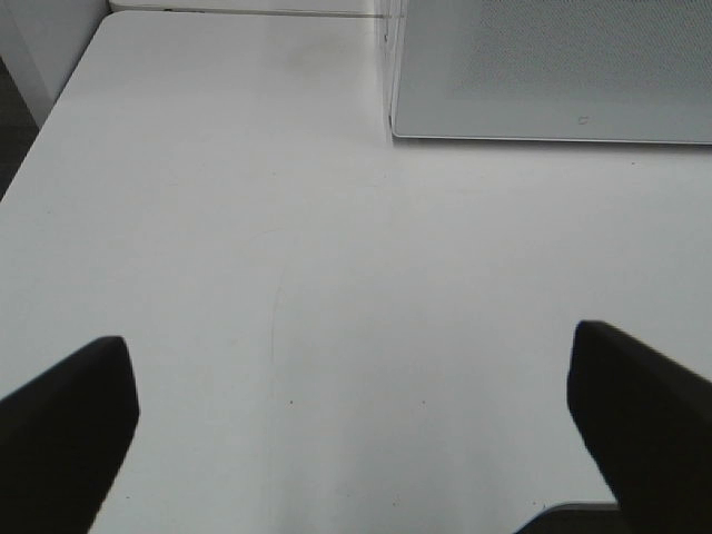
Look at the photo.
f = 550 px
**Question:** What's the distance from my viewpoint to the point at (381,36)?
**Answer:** 0.676 m

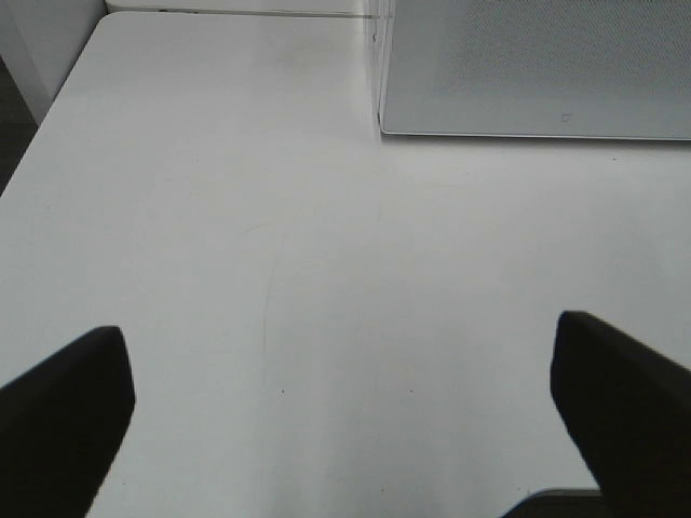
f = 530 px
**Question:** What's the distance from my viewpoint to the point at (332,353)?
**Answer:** 0.387 m

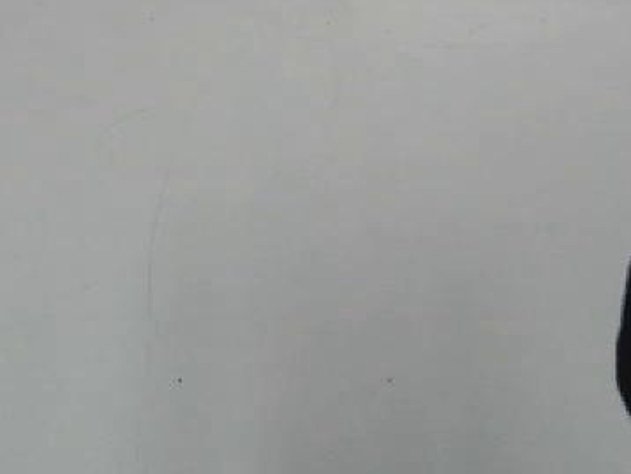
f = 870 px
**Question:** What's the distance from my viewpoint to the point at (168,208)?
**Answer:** 0.423 m

